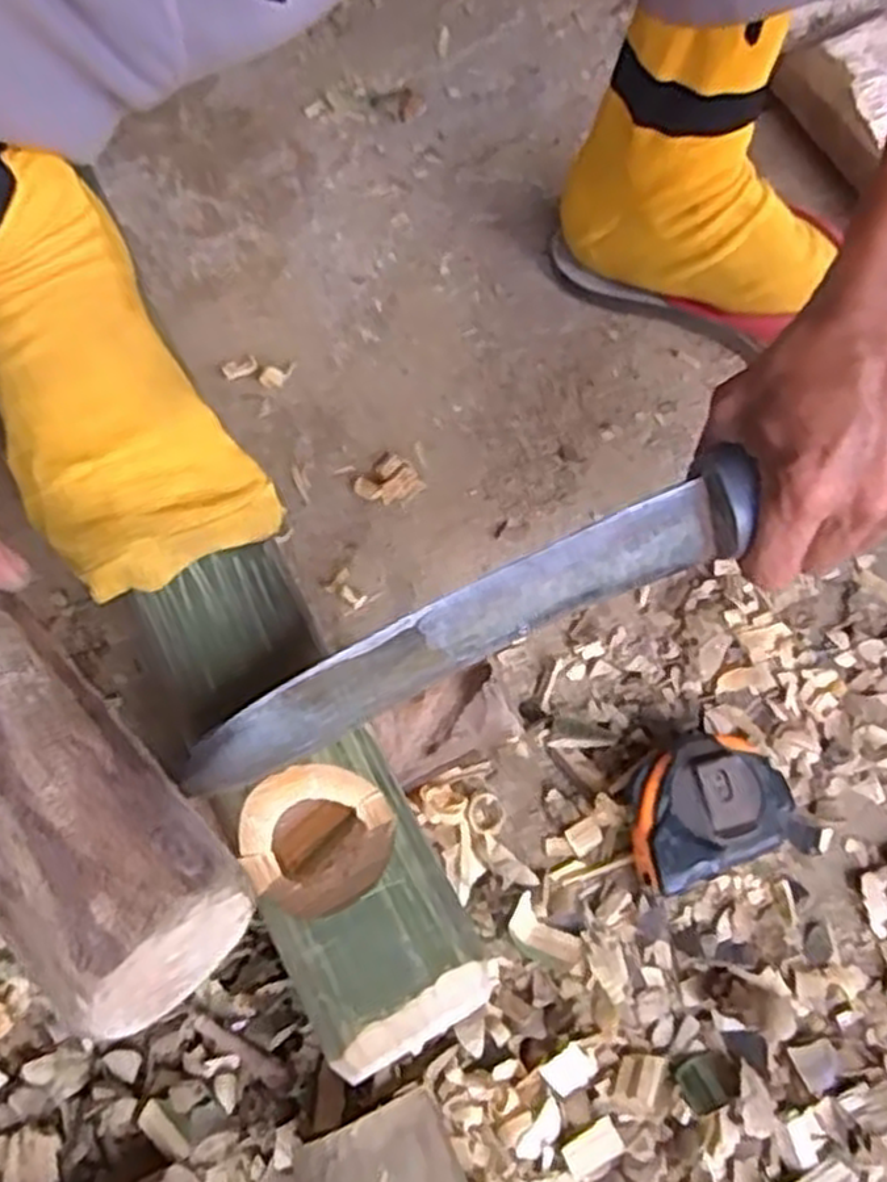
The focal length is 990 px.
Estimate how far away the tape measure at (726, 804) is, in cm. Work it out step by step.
Edges: (645, 884), (821, 828)
Real size ~ 8.1 cm
Apparent size = sqrt((821 - 645)**2 + (884 - 828)**2) = 185 px
Distance = focal length * real size / apparent size = 990 * 8.1 / 185 = 43.3 cm
